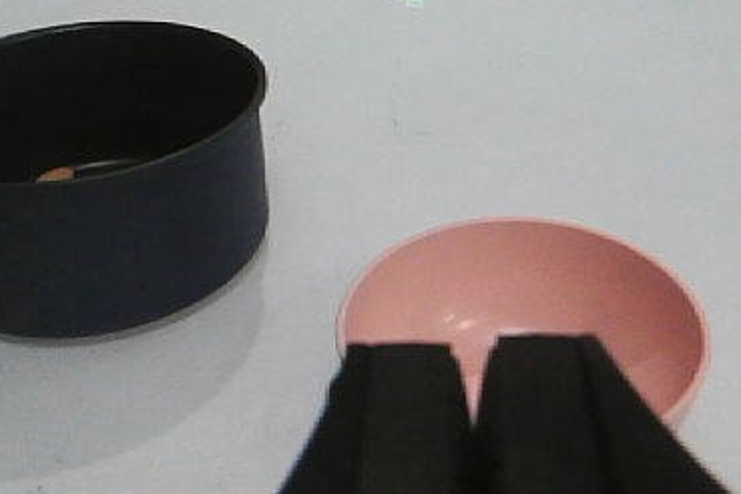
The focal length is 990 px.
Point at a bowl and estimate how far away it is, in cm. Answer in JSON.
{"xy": [462, 286], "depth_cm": 41.3}
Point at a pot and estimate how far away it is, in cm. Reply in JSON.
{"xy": [79, 195], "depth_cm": 39.5}
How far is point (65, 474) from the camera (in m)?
0.370
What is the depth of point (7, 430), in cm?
38.9
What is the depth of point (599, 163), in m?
0.579
